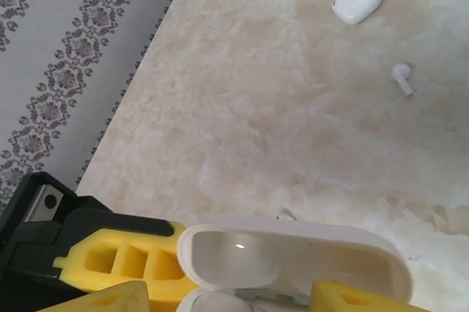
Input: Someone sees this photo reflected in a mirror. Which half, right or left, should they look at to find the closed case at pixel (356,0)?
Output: left
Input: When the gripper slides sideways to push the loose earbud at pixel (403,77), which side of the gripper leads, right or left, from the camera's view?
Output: right
